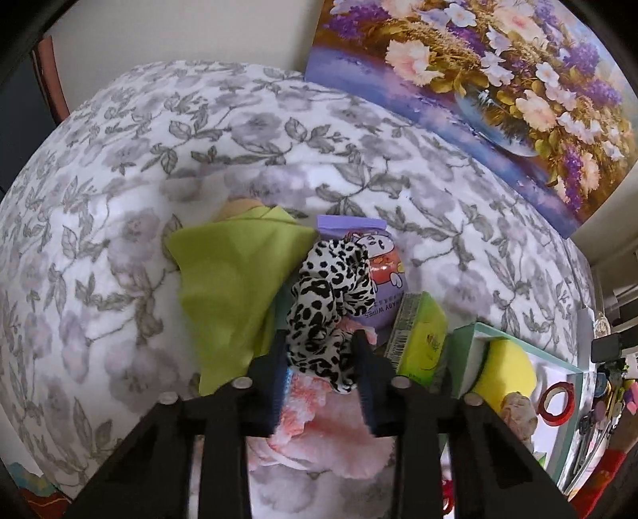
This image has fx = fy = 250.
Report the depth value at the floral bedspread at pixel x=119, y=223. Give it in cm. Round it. 17 cm
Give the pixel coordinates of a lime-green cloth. x=235, y=288
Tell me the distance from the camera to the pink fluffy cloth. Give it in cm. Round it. 12 cm
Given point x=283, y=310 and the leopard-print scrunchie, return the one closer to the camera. The leopard-print scrunchie
